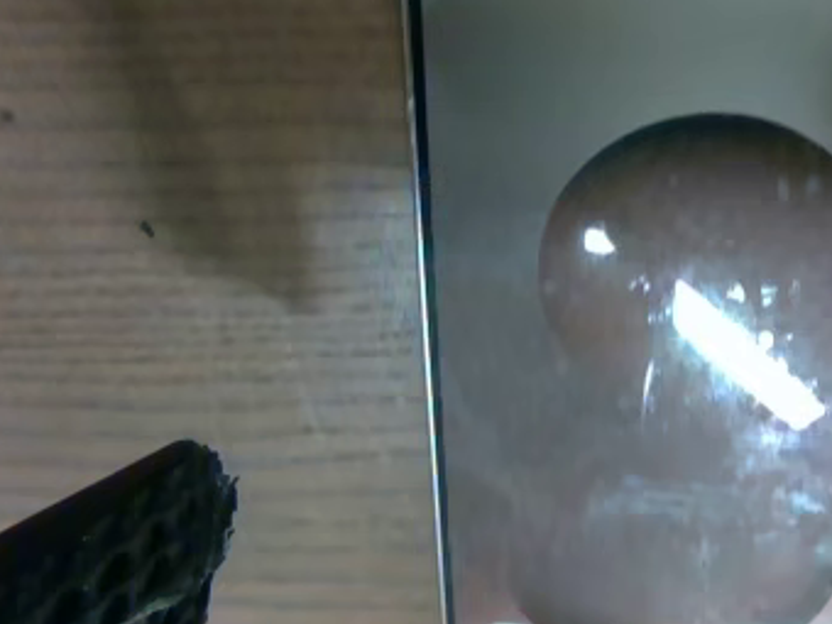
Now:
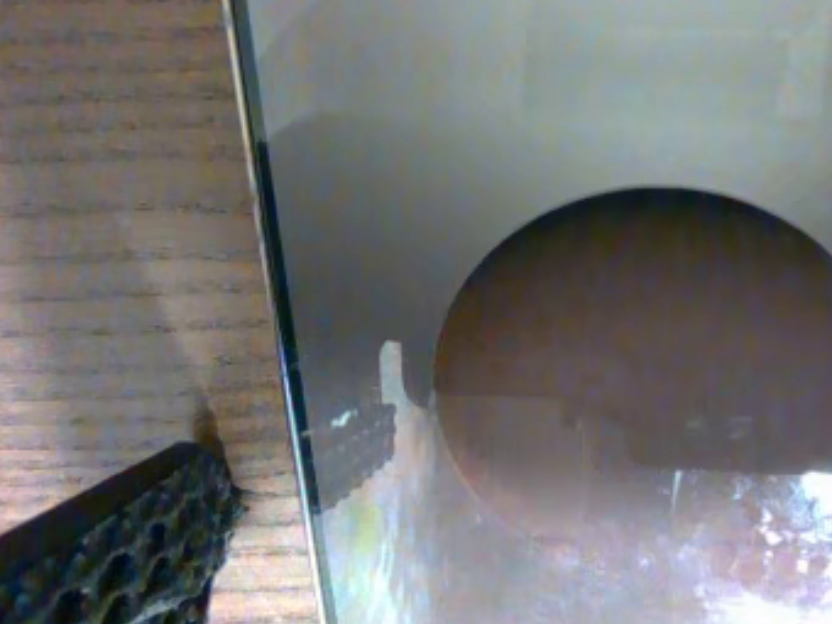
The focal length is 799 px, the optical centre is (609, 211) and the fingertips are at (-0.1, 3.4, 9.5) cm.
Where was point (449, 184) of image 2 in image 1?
[556, 111]
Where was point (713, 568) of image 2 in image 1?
[739, 407]
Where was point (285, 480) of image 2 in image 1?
[401, 342]
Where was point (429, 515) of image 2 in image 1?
[521, 367]
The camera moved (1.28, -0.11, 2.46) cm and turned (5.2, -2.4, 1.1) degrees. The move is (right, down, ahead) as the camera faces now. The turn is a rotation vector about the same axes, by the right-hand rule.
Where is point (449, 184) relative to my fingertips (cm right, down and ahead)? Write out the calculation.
Same point in image 1: (556, 111)
Lens distortion: small
Without the rotation = (556, 111) rotated by (-5.2, 2.4, -1.1) degrees = (589, 185)
Parallax in x = 589 - 449 = 140 px
Pixels from centre = 589 - 609 = -20 px
Depth = (focal length × move right - pixels from centre × move ahead) / parallax = (799 × 1.28 - (-20) × 2.46) / 140 = (1022.72 - (-49.2)) / 140 = 1071.92 / 140 = 7.7 cm
Right of the camera = (x - centre x) × depth / focal length = (449 - 609) × 7.7 / 799 = -1.5 cm
Down from the camera = (y - centre y) × depth / focal length = (184 - 211) × 7.7 / 799 = -0.3 cm
From the fingertips = (right, down, depth) - fingertips = (-1.5, -0.3, 7.7) - (-0.1, 3.4, 9.5) = (-1.4, -3.7, -1.8) cm
Between the fingers? no
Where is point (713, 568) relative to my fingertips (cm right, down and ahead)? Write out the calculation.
Same point in image 1: (739, 407)
Lens distortion: small
Without the rotation = (739, 407) rotated by (-5.2, 2.4, -1.1) degrees = (782, 485)
Parallax in y = 485 - 568 = -83 px
Pixels from centre = 485 - 211 = 274 px
Depth = (focal length × move down - pixels from centre × move ahead) / parallax = (799 × (-0.11) - 274 × 2.46) / (-83) = (-87.89 - 674.04) / (-83) = -761.93 / (-83) = 9.2 cm
Right of the camera = (x - centre x) × depth / focal length = (713 - 609) × 9.2 / 799 = 1.2 cm
Down from the camera = (y - centre y) × depth / focal length = (568 - 211) × 9.2 / 799 = 4.1 cm
From the fingertips = (right, down, depth) - fingertips = (1.2, 4.1, 9.2) - (-0.1, 3.4, 9.5) = (1.3, 0.7, -0.3) cm
Between the fingers? yes
